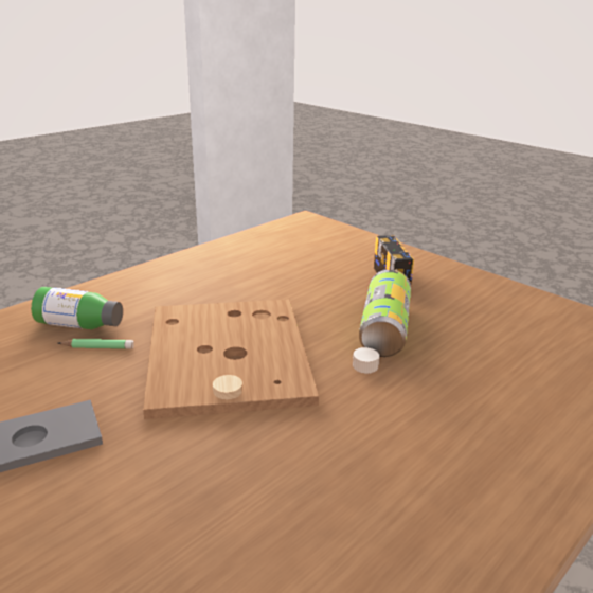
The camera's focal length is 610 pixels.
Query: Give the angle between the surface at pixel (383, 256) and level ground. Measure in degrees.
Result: 89 deg
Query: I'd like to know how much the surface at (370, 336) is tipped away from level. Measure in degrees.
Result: 90 deg
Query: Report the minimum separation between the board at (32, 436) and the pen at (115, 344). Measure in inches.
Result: 4 in
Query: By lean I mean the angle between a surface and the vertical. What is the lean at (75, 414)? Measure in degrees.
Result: 90 deg
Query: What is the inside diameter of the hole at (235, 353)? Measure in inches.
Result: 1 in
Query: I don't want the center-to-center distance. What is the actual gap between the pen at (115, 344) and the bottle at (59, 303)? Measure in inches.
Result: 1 in
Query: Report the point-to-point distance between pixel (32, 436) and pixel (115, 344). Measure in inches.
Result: 6 in
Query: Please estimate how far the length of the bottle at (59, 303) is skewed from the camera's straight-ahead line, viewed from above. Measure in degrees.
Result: 79 deg
